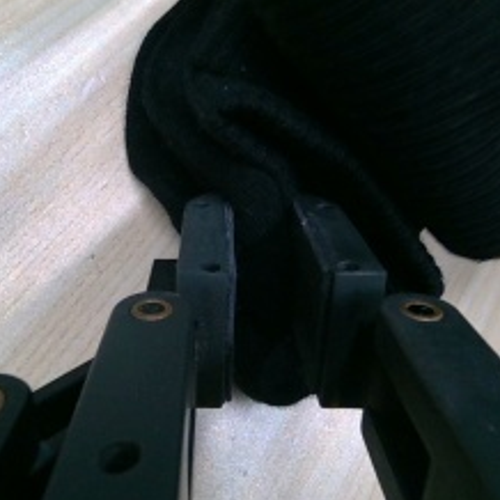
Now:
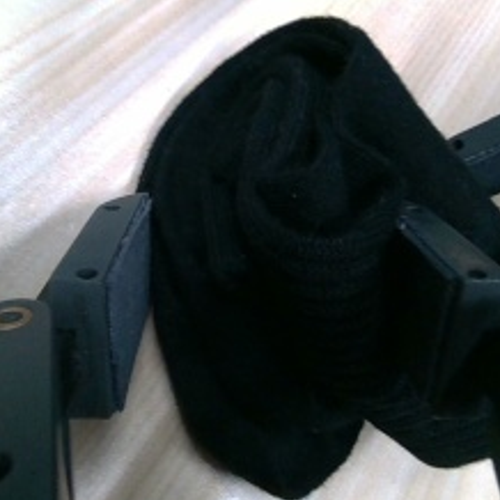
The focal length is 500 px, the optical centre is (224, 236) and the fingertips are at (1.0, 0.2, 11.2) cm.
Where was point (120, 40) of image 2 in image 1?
out of view
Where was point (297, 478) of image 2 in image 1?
[278, 388]
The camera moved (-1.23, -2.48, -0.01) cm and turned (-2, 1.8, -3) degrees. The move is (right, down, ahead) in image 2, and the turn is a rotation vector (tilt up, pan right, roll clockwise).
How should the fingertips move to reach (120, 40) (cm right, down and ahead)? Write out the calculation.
Same point in image 1: out of view, so can't triangulate
Estimated depth ≈ 11.8 cm
Right of the camera = (x − centre x) × depth / focal length = (120 − 224) × 11.8 / 500 = -2.5 cm
Down from the camera = (y − centre y) × depth / focal length = (40 − 236) × 11.8 / 500 = -4.6 cm
Offset = (right, down, depth) − fingertips = (-2.5, -4.6, 11.8) − (1.0, 0.2, 11.2) = (-3.5, -4.8, 0.6) cm
If I closed now, would that point be between the fingertips? no
